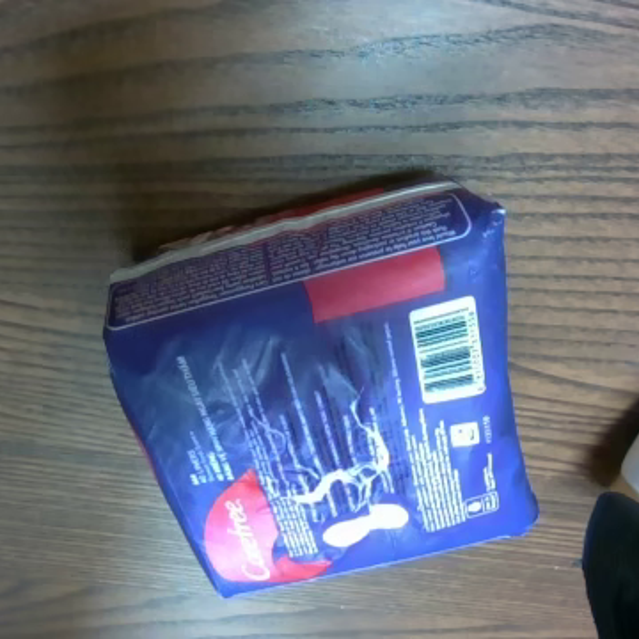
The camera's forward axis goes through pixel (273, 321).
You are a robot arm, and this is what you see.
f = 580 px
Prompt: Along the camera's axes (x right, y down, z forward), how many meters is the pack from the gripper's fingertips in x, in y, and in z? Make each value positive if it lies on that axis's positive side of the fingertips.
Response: (0.011, -0.031, 0.066)

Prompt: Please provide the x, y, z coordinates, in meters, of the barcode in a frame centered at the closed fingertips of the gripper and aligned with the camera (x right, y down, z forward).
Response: (0.049, -0.033, 0.067)

